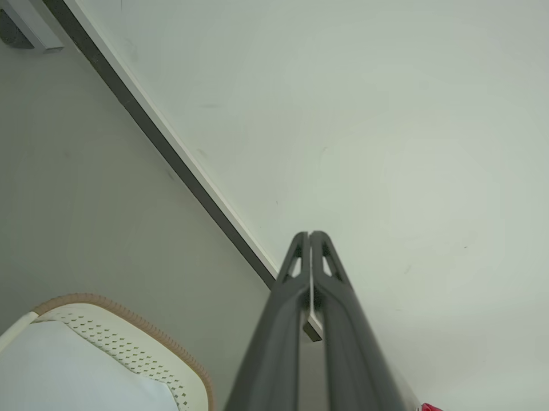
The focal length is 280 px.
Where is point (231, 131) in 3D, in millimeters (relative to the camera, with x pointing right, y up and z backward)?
(-95, 162, -623)

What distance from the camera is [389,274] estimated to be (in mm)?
768

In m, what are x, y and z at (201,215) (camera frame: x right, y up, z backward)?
(-0.187, -0.026, -0.740)

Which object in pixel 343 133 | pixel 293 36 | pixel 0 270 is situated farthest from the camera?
pixel 343 133

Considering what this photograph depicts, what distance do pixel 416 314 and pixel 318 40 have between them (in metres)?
0.82

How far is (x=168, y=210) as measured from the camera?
0.66 metres

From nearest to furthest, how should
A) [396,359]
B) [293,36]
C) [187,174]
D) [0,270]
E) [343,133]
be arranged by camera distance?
1. [0,270]
2. [293,36]
3. [343,133]
4. [187,174]
5. [396,359]

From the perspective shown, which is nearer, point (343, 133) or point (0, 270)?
point (0, 270)

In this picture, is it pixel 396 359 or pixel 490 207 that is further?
pixel 396 359

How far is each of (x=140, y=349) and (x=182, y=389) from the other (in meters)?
0.10

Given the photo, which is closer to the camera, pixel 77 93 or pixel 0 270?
pixel 0 270

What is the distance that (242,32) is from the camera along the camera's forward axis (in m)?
0.51

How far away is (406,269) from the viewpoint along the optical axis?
746 mm

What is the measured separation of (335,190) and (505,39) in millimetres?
419

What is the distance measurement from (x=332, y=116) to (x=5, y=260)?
1.851 ft

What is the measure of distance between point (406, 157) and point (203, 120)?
17.52 inches

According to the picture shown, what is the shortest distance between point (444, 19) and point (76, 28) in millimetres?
682

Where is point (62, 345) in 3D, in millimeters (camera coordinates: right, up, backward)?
(-263, -174, -365)

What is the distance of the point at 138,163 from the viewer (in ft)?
2.06

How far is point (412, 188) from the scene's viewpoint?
60.7cm

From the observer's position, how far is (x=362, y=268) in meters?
0.78

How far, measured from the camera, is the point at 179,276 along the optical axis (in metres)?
0.63

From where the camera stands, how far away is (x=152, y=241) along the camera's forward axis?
597 mm
